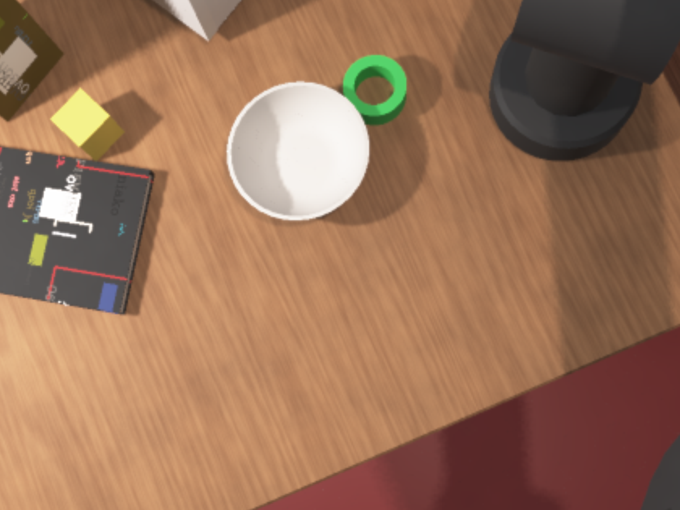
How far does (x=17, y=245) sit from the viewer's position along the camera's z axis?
2.040 feet

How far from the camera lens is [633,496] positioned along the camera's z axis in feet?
3.963

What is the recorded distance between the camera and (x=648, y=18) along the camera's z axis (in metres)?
0.449

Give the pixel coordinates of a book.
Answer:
(36, 225)

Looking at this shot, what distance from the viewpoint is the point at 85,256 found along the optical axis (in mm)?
615

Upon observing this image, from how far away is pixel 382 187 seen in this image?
0.622 meters

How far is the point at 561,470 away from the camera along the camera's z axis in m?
1.226

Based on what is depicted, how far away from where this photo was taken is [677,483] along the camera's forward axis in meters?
0.382

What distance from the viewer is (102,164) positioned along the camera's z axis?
0.631 m

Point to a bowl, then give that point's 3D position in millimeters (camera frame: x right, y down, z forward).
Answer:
[298, 151], at (-33, -81, 630)
